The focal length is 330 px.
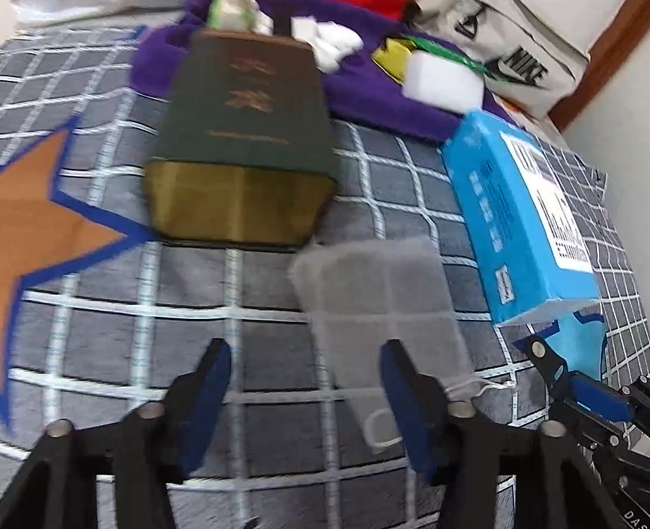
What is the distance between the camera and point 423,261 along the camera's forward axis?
0.204 metres

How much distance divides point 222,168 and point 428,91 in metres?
0.236

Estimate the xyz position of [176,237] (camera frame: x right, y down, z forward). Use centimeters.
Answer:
(-7.5, -1.3, 15.4)

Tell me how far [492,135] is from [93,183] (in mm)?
267

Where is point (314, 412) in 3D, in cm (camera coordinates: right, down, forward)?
(-0.4, 6.8, 14.1)

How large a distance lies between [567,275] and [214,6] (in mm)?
320

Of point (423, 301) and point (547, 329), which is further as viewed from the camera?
point (547, 329)

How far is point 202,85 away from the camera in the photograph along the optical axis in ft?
0.415

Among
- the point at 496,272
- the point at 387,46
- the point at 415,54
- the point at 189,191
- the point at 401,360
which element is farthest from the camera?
the point at 387,46

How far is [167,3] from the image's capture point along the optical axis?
0.245 m

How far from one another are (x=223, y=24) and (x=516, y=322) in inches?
11.86

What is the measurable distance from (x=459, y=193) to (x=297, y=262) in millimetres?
150

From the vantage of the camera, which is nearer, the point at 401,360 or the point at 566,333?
the point at 401,360

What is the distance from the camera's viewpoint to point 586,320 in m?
0.240

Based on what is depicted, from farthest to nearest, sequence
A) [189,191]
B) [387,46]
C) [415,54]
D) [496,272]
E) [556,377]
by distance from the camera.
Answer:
1. [387,46]
2. [415,54]
3. [496,272]
4. [556,377]
5. [189,191]

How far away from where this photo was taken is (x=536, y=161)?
8.54 inches

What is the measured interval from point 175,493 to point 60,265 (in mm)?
122

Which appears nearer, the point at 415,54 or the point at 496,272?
the point at 496,272

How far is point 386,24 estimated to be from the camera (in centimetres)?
32.3

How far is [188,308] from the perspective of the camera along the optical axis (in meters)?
0.143

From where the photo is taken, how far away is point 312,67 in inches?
6.37

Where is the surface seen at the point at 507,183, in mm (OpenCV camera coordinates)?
(122, -53, 190)

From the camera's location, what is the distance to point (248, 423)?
0.129 metres
